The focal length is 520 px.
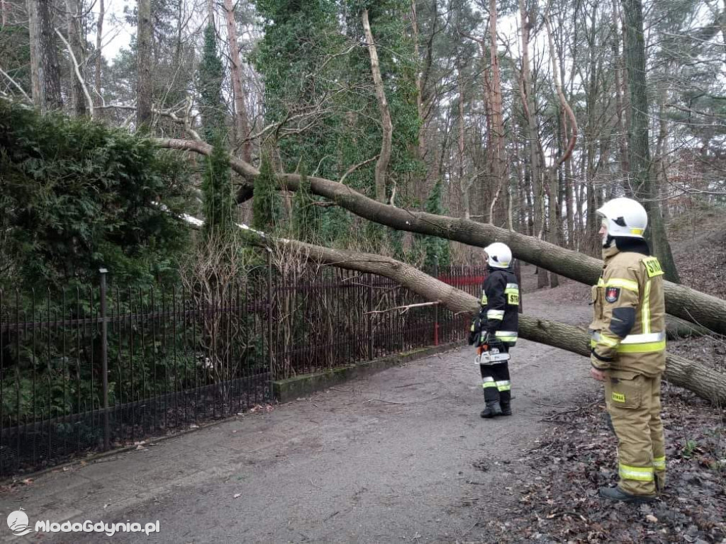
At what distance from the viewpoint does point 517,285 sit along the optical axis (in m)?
6.53

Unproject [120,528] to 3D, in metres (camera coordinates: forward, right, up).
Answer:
(3.90, -1.81, -1.91)

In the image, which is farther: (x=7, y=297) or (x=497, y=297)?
(x=497, y=297)

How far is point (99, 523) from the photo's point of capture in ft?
13.0

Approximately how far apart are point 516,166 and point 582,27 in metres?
11.4

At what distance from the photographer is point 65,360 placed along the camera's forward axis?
5.20 metres

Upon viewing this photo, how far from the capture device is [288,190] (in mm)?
11352

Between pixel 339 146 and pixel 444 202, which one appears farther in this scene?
pixel 444 202

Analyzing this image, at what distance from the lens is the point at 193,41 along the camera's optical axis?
1812cm

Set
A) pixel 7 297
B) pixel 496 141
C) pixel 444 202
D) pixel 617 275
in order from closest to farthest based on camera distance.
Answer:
1. pixel 617 275
2. pixel 7 297
3. pixel 496 141
4. pixel 444 202

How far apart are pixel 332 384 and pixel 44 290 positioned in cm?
423

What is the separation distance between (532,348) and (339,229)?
6409 mm

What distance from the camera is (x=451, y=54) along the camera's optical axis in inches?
948

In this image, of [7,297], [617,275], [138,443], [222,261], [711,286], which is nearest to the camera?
[617,275]

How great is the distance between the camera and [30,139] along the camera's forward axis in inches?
217

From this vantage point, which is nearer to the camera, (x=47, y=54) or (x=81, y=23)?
(x=47, y=54)

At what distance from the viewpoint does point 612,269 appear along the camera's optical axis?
3953mm

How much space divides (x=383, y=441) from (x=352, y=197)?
5.68m

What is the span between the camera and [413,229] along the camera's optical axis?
971 centimetres

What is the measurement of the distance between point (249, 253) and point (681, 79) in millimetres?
9900

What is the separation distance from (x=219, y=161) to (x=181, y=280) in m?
2.33

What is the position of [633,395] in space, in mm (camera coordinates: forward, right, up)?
(3766, 1945, -890)

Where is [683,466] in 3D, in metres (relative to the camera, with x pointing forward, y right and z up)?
(4.26, 2.61, -1.58)
